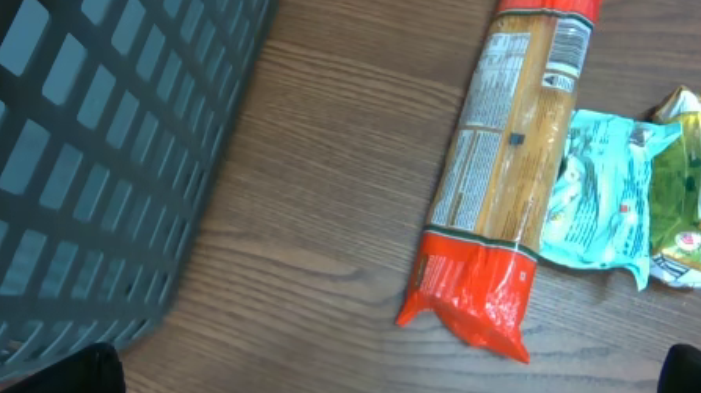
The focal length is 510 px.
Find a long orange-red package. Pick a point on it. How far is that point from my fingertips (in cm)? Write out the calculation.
Where the fingertips would meet: pixel (376, 373), depth ≈ 9.5 cm
Long orange-red package: pixel (475, 263), depth ≈ 32.5 cm
Forward = object depth − fingertip depth = 32.5 − 9.5 = 23.0 cm
Right of the fingertips ≈ 6.1 cm
Down from the fingertips ≈ 1.1 cm
Straight-line distance = √(forward² + right² + down²) = √(23.0² + 6.1² + 1.1²) = 23.8 cm
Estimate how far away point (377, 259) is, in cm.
37.3
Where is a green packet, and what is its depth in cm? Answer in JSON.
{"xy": [695, 257], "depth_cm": 31.3}
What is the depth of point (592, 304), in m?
0.355
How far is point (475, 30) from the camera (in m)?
0.424
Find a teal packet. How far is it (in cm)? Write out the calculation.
Location: (593, 237)
Edges: (591, 268), (625, 118)
Apparent size = √((625 − 591)² + (268 − 118)²) = 154 px
True size ≈ 10.9 cm
Depth = focal length × true size / apparent size = 510 × 10.9 / 154 = 36.1 cm
